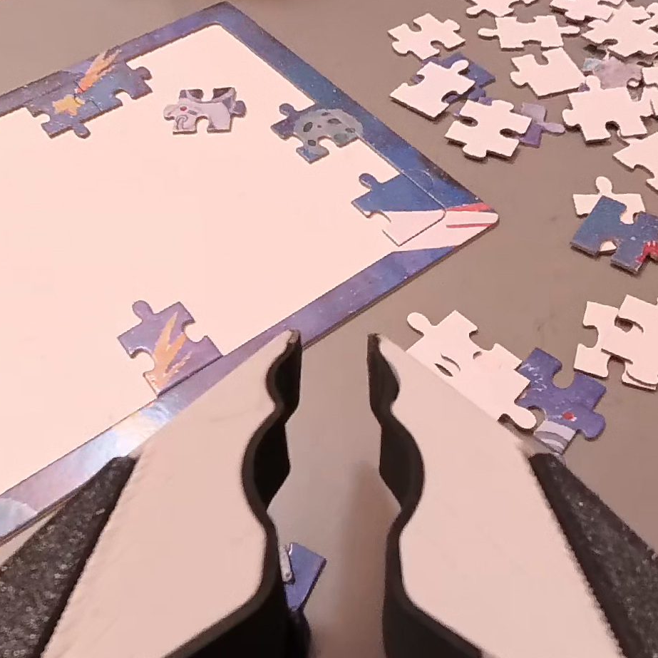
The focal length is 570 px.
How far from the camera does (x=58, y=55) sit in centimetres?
32.6

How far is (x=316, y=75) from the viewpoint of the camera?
0.30 meters

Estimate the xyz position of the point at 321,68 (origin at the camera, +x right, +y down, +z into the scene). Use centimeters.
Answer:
(-0.2, -12.6, 30.6)

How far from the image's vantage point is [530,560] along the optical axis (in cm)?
7.2

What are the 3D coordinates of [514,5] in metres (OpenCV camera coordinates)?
(0.102, -0.170, 0.331)

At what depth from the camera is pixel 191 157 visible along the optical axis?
27.3 cm

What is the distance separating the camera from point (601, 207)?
9.35 inches

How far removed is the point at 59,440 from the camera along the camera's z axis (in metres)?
0.19

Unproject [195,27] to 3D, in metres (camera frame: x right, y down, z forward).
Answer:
(-0.070, -0.156, 0.332)

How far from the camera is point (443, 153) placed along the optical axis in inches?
10.51

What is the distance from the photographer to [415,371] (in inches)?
4.61

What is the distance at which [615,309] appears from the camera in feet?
0.69
